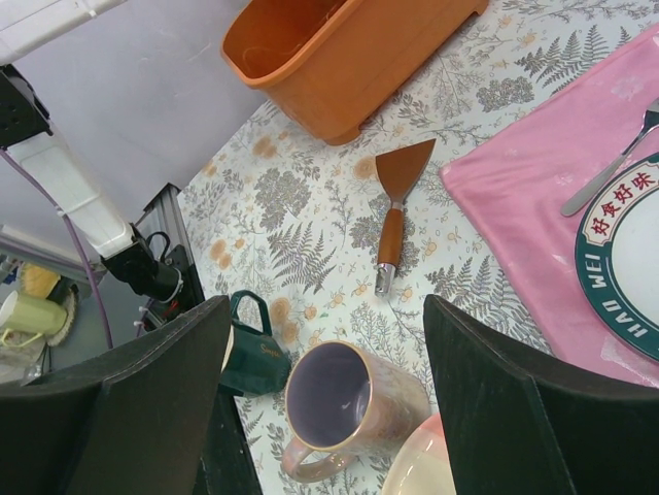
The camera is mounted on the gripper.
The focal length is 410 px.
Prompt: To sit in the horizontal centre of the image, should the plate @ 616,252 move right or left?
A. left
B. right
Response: A.

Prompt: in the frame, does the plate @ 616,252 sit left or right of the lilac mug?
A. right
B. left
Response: A.

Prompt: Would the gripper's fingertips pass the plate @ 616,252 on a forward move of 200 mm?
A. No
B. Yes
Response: B.

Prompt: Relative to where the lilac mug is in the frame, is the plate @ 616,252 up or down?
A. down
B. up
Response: B.

